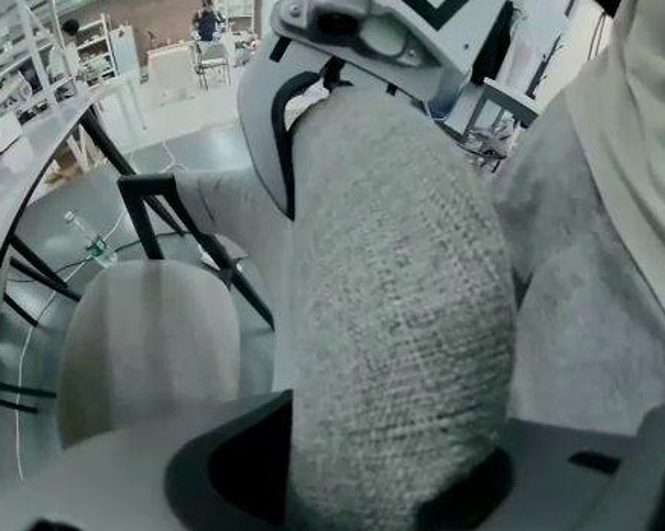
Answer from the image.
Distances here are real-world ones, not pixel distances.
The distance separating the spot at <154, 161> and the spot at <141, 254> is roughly 907 millimeters.
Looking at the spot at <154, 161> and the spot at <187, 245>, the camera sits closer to the spot at <187, 245>.
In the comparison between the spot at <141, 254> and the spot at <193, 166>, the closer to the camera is the spot at <141, 254>.
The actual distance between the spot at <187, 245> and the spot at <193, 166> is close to 701 millimeters.
